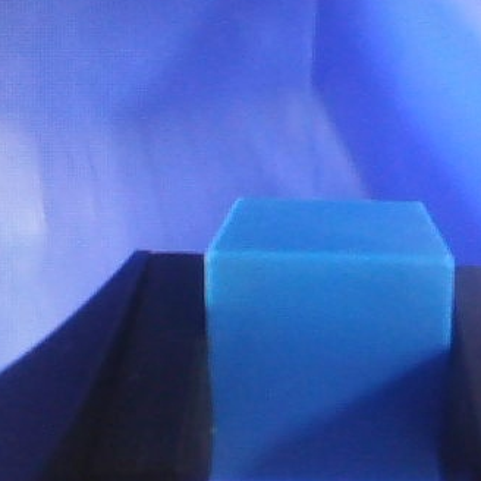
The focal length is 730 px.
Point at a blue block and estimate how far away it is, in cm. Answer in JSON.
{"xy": [329, 292], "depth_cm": 9.4}
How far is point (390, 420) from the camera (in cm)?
9.9
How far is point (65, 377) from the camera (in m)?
0.077
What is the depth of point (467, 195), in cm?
30.2
